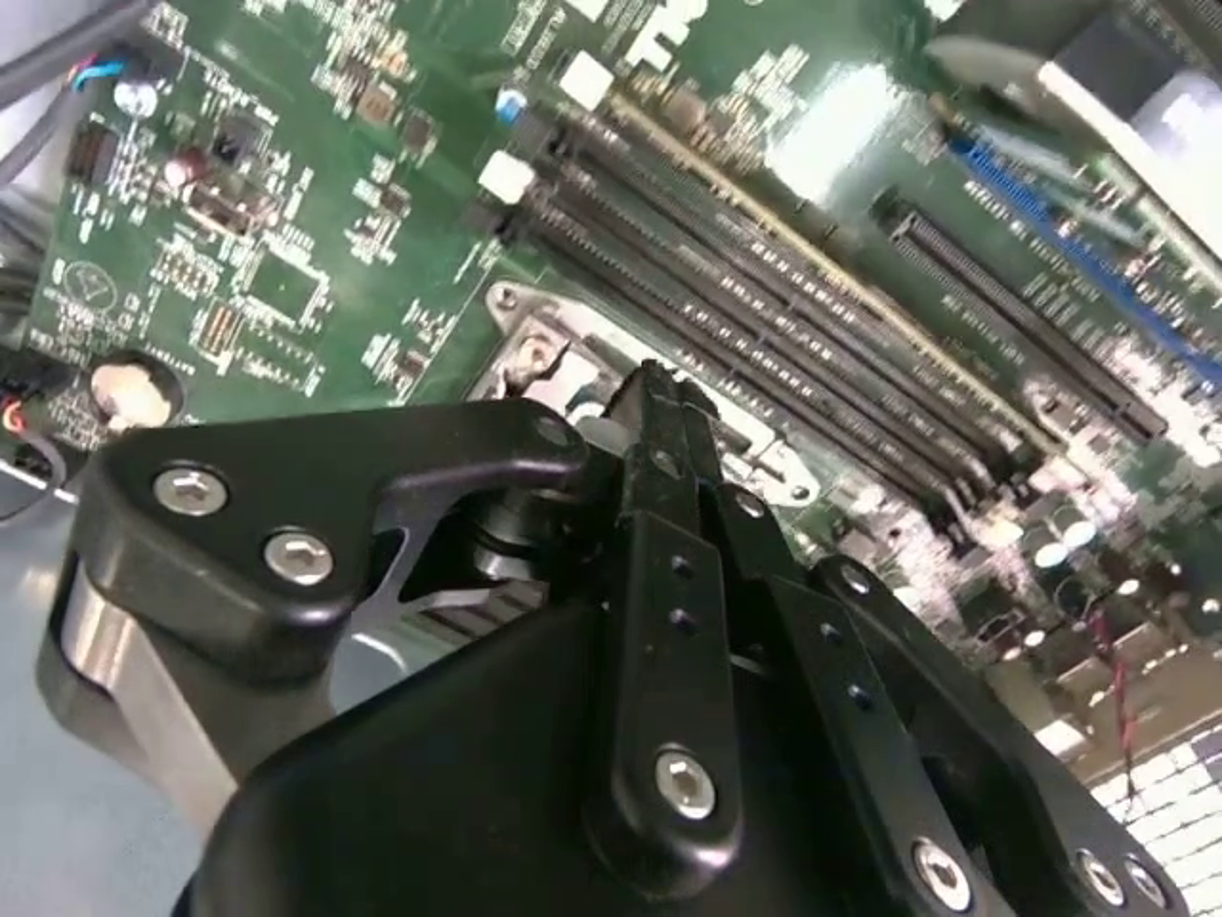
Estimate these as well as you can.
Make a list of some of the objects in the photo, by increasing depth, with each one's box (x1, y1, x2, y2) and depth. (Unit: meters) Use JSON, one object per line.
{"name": "blue expansion slot", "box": [947, 136, 1222, 390], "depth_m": 0.151}
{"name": "black RAM slot", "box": [876, 195, 1167, 445], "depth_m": 0.157}
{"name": "black RAM slot", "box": [527, 118, 1018, 481], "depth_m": 0.164}
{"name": "black RAM slot", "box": [496, 203, 955, 531], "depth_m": 0.170}
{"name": "black RAM slot", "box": [558, 181, 983, 501], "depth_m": 0.171}
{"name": "green circuit board", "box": [27, 0, 1216, 556], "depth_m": 0.173}
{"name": "black cable", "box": [0, 428, 69, 529], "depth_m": 0.190}

